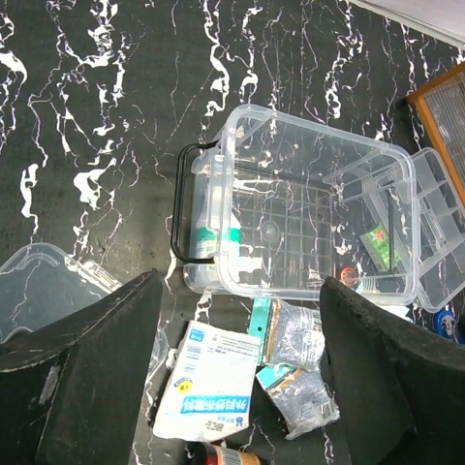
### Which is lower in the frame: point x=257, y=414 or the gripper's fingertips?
point x=257, y=414

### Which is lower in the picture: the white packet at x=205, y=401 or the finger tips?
the white packet at x=205, y=401

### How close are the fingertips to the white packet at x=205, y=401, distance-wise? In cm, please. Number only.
27.5

